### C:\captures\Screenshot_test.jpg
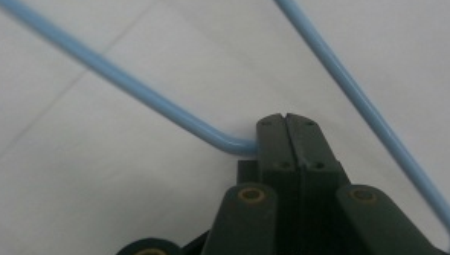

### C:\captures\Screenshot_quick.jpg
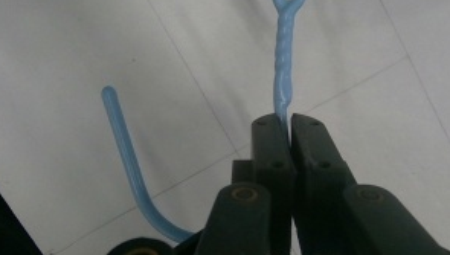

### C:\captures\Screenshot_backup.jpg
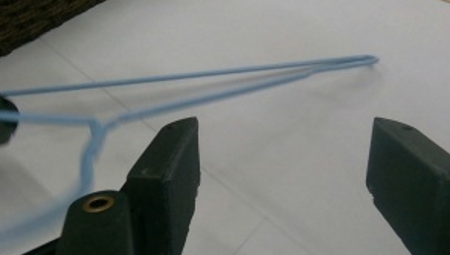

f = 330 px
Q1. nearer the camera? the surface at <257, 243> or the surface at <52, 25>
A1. surface at <257, 243>

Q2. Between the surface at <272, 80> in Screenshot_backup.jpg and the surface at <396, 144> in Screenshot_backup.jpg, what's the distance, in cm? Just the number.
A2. 19.8

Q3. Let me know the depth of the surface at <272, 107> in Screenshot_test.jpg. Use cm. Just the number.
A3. 11.7

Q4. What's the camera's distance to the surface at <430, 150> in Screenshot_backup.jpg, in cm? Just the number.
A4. 7.6

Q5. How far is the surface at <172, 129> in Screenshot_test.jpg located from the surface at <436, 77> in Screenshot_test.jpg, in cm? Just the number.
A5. 10.2

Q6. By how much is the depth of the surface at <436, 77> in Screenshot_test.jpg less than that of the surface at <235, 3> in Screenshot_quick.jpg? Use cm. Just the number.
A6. 2.9

